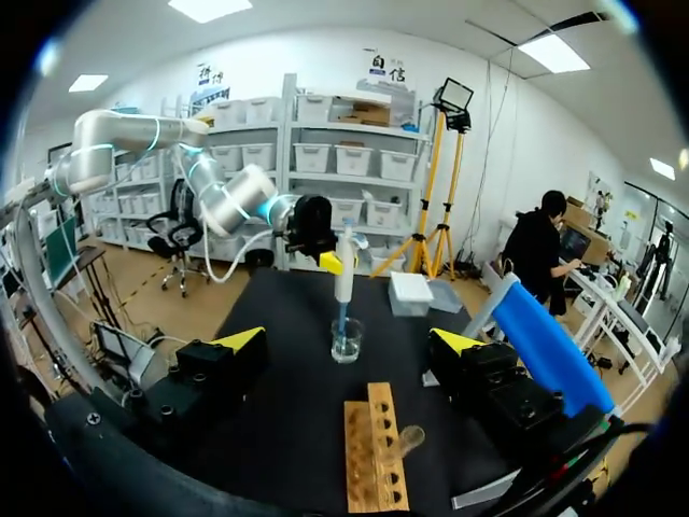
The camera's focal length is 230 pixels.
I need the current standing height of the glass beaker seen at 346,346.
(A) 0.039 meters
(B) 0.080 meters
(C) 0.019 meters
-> B
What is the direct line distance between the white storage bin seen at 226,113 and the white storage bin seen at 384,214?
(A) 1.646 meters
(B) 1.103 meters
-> A
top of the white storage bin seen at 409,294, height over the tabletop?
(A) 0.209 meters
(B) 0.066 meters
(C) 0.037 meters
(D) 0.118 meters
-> B
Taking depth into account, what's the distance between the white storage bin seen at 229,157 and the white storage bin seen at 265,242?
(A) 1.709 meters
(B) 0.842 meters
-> B
